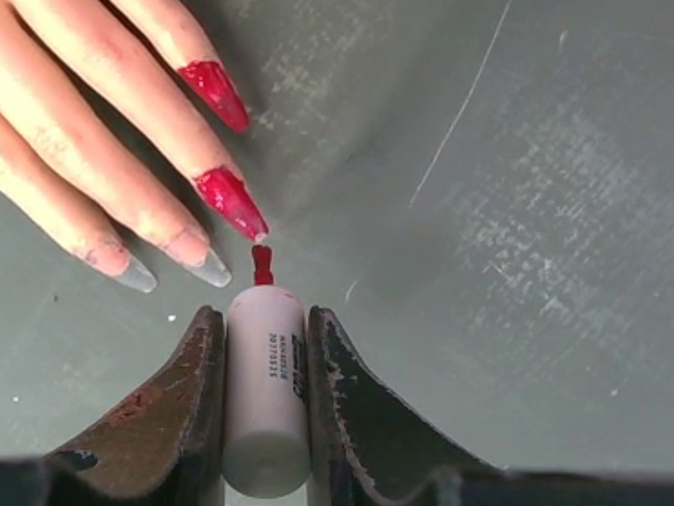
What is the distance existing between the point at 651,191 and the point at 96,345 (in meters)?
0.16

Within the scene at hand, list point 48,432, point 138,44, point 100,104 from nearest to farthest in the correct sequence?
point 138,44
point 100,104
point 48,432

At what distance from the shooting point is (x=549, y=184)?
0.18 meters

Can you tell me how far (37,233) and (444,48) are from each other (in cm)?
12.7

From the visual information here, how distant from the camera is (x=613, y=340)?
0.20 meters

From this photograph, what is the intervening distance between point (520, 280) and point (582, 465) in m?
0.06

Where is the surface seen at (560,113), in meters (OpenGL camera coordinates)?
(0.055, 0.035, -0.179)

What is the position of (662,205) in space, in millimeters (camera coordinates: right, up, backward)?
(82, 12, -184)

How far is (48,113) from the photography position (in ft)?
0.53

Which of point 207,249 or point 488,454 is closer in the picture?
point 207,249

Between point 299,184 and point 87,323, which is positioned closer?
point 299,184

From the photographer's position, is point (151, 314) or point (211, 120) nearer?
point (211, 120)

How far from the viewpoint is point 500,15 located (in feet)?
0.56

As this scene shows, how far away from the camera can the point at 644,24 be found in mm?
170

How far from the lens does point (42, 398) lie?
8.87 inches

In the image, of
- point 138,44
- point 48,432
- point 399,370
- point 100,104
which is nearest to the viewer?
point 138,44

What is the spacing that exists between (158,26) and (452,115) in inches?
2.97

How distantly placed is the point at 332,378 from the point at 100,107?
0.12 metres

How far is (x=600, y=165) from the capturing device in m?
0.18

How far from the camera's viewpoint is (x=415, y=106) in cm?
18.2

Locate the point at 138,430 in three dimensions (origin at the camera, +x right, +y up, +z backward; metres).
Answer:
(-0.024, -0.021, -0.084)

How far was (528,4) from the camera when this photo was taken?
0.17 metres

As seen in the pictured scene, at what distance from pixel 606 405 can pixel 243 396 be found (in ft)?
0.42
